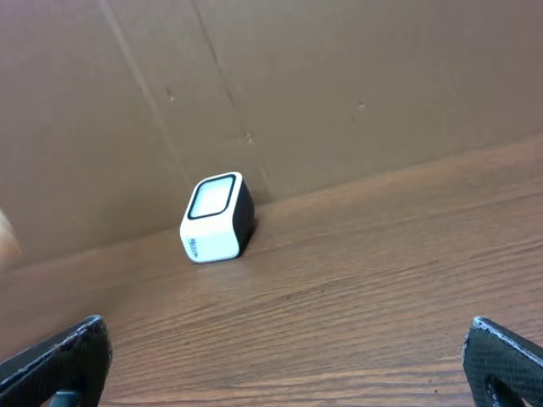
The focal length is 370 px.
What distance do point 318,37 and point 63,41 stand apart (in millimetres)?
420

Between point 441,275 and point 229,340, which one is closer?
point 441,275

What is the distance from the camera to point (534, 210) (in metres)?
0.39

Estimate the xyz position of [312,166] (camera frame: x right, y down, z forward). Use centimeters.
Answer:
(7.1, -6.3, 62.8)

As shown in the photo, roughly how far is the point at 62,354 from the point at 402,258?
0.37 meters

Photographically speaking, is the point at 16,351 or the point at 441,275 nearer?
the point at 441,275

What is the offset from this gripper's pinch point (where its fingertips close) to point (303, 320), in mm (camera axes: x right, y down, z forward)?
(29, 83, 274)

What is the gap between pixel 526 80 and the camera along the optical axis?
50.7 centimetres

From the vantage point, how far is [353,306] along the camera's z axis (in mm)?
359

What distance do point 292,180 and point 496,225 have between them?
1.110ft

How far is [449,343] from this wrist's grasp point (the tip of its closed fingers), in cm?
24.7

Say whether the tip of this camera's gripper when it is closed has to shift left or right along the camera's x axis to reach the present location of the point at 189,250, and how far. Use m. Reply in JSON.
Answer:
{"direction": "left", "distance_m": 0.124}

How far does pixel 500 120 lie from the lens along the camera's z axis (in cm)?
53.7

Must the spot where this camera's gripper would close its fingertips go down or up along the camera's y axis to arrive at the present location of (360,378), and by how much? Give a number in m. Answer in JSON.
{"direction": "down", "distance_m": 0.105}

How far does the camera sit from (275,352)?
346 mm

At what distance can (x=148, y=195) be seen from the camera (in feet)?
2.36

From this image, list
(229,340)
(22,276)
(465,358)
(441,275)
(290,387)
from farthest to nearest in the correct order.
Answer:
(22,276) → (229,340) → (441,275) → (290,387) → (465,358)

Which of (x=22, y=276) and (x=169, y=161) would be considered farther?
(x=22, y=276)

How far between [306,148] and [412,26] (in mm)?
238

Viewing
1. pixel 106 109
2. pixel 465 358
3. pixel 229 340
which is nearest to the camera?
pixel 465 358

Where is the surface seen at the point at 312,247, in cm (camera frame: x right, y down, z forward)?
(5.5, 5.7, 48.2)

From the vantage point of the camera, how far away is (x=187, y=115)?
631 mm

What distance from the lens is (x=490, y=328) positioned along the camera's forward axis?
3.22 inches

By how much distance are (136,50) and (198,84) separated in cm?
11.2

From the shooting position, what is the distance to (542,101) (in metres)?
0.52

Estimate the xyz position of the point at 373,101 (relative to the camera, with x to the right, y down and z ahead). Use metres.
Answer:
(0.159, -0.158, 0.560)

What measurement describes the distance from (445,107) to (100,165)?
2.027 ft
